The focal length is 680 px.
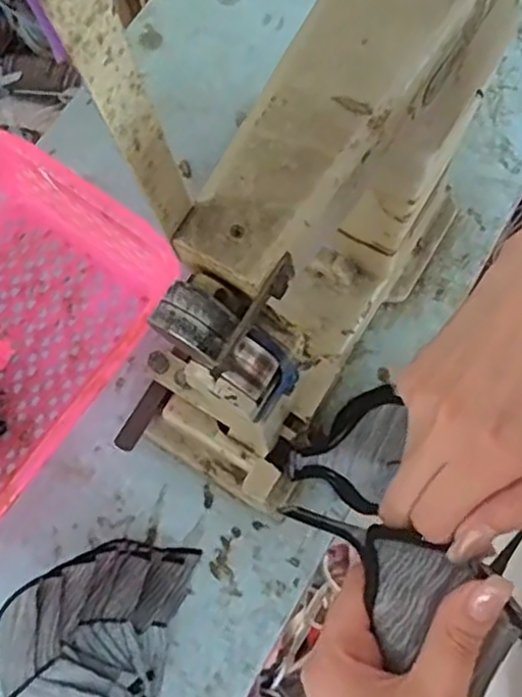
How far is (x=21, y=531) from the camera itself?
2.167ft

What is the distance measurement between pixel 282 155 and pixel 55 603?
0.42 metres

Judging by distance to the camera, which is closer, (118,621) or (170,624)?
(118,621)

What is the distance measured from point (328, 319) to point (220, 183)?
36.5cm

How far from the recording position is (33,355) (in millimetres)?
700

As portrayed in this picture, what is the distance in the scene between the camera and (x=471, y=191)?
73.3 cm

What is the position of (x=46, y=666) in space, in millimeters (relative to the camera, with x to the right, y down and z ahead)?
(-161, 236, 528)

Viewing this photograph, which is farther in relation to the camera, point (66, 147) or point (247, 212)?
point (66, 147)

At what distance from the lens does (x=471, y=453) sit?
26.6 centimetres

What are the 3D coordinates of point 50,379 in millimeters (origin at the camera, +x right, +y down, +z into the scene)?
(-215, 30, 695)

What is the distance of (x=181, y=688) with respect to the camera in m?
0.63

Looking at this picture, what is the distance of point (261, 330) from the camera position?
0.33 m

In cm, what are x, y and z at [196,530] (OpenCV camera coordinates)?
(-6.2, 17.1, 66.0)

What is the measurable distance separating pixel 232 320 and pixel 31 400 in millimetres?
448

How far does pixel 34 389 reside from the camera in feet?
2.27

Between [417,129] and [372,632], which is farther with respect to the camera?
[417,129]

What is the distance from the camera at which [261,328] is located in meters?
0.33

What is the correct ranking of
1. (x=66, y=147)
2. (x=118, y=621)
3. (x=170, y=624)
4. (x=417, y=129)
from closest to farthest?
(x=417, y=129)
(x=118, y=621)
(x=170, y=624)
(x=66, y=147)

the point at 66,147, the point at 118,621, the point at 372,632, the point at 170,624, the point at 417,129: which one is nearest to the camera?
the point at 372,632

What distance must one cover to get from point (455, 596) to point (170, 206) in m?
0.19

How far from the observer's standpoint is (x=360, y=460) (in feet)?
2.08

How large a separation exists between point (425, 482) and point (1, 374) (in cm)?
53.2

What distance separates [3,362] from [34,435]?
82 mm
